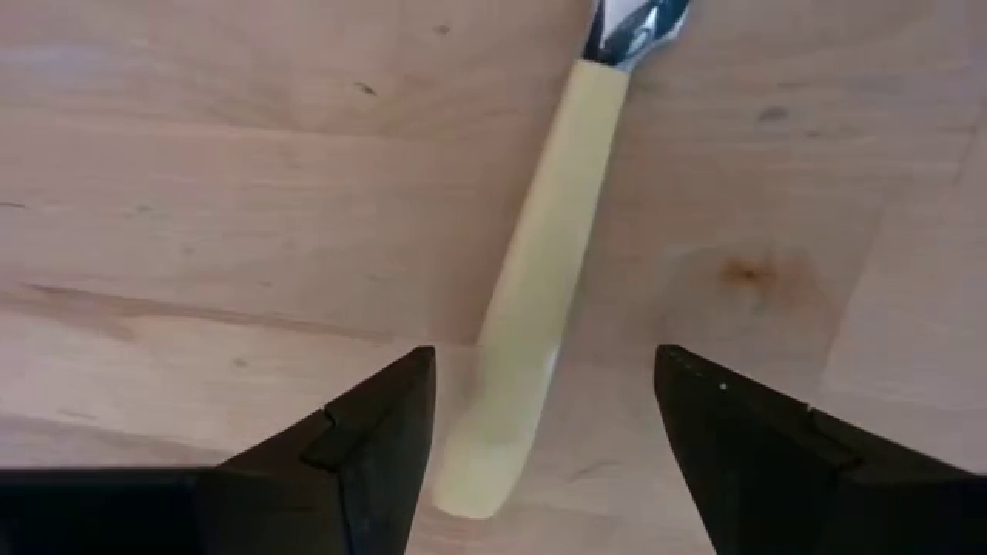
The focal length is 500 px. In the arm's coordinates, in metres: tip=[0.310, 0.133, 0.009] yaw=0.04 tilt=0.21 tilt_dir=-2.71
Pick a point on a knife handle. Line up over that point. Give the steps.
Knife handle: at (531, 309)
Going straight down, the gripper lands at: (545, 354)
Offset right in the image ≈ -0.005 m
Offset up in the image ≈ 0.011 m
Image right, in the arm's axes = (cos(yaw), sin(yaw)) = (cos(0.04), sin(0.04)) = (0.999, 0.040)
Image up, in the arm's axes = (-sin(yaw), cos(yaw)) = (-0.040, 0.999)
Move = offset right × image right + offset up × image up = -0.005 × (0.999, 0.040) + 0.011 × (-0.040, 0.999) = (-0.005, 0.011) m
Goal = tip + move = (0.310, 0.133) + (-0.005, 0.011) = (0.305, 0.144) m
Length of the move = √((-0.005)² + 0.011²) = 0.012 m
Lined up before moving (within 0.02 m)? 0.012 < 0.02, so yes
